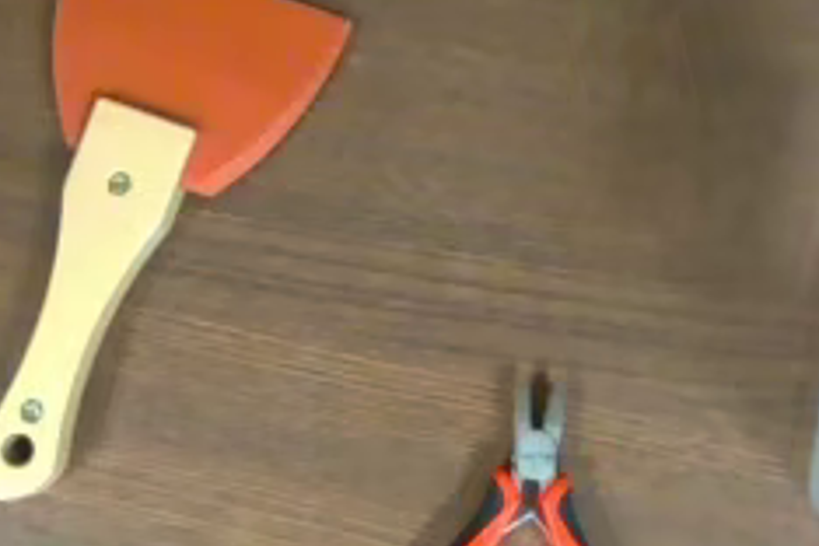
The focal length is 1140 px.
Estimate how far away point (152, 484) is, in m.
0.364
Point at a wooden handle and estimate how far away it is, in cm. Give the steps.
Location: (120, 190)
Edge pixels: (7, 497), (150, 117)
Size in pixels = √((150 − 7)² + (497 − 117)²) = 406 px
Real size ≈ 12.6 cm
Distance = focal length × real size ÷ size in pixels = 1140 × 12.6 ÷ 406 = 35.4 cm
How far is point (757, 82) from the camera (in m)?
0.361
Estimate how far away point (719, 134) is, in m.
0.360
